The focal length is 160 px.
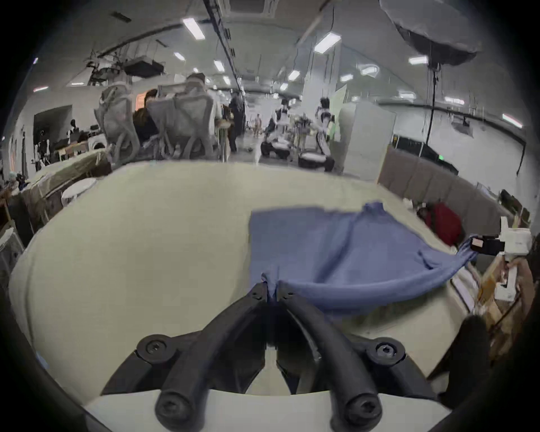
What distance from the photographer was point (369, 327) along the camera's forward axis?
0.199m

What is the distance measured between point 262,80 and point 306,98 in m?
2.814

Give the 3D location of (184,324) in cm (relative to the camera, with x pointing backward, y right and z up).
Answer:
(-17.3, -12.2, -15.3)

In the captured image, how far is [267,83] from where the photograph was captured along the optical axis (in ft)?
18.829

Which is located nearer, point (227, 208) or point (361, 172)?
point (227, 208)

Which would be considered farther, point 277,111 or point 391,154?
point 277,111

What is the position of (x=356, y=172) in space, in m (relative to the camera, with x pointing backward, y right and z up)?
(-3.025, 1.838, 0.932)

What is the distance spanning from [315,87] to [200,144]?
5.642 m

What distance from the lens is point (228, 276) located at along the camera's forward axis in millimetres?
261

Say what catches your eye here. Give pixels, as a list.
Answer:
- shirt (335, 256)

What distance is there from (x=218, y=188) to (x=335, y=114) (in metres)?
3.842

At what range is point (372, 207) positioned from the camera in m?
0.577

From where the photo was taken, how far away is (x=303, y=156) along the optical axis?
289.3 centimetres

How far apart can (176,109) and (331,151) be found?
353.8cm

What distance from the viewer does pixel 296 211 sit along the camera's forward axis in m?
0.481

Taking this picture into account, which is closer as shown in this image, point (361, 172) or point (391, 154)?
point (391, 154)

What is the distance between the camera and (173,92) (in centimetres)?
66.1

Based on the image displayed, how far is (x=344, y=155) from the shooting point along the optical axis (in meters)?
2.941
